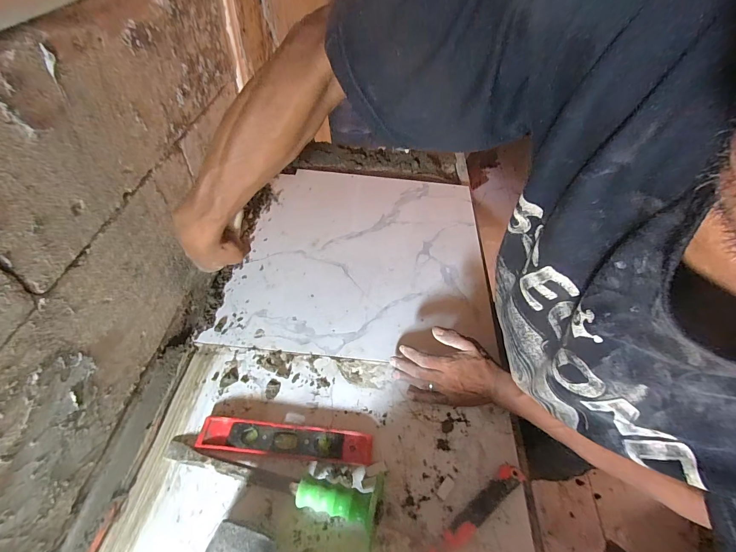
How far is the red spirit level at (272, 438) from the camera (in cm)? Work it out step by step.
Endpoints: (200, 431), (372, 450)
Real size ≈ 23.1 cm
Size in the image = √((372 − 200)² + (450 − 431)²) = 173 px
Focal length ≈ 340 px
Distance = focal length × real size ÷ size in the image = 340 × 23.1 ÷ 173 = 45.4 cm
